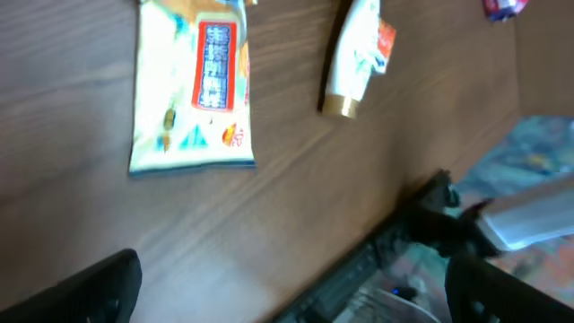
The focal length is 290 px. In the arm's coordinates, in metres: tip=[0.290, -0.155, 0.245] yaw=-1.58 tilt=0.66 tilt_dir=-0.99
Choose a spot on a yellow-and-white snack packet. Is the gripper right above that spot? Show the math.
Yellow-and-white snack packet: pixel (194, 90)
Spot straight below the gripper: (157, 171)
Gap right in the picture ≈ 0.034 m
Gap up in the picture ≈ 0.083 m
Picture right, in the arm's axes = (cos(yaw), sin(yaw)) = (cos(-1.58), sin(-1.58)) = (-0.009, -1.000)
Picture up, in the arm's axes = (-sin(yaw), cos(yaw)) = (1.000, -0.009)
Move = gap right × picture right + gap up × picture up = 0.034 × (-0.009, -1.000) + 0.083 × (1.000, -0.009) = (0.083, -0.035) m
New position = tip + move = (0.290, -0.155) + (0.083, -0.035) = (0.373, -0.190) m
Length of the move = √(0.083² + (-0.035)²) = 0.090 m
Lined up (within 0.02 m)? 0.090 ≥ 0.02, so no
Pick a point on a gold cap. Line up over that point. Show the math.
Gold cap: pixel (341, 106)
Spot straight below the gripper: (157, 171)
Gap right in the picture ≈ 0.227 m
Gap up in the picture ≈ 0.077 m
Picture right, in the arm's axes = (cos(yaw), sin(yaw)) = (cos(-1.58), sin(-1.58)) = (-0.009, -1.000)
Picture up, in the arm's axes = (-sin(yaw), cos(yaw)) = (1.000, -0.009)
Move = gap right × picture right + gap up × picture up = 0.227 × (-0.009, -1.000) + 0.077 × (1.000, -0.009) = (0.075, -0.228) m
New position = tip + move = (0.290, -0.155) + (0.075, -0.228) = (0.365, -0.383) m
Length of the move = √(0.075² + (-0.228)²) = 0.240 m
Lined up to begin with (within 0.02 m)? 0.240 ≥ 0.02, so no
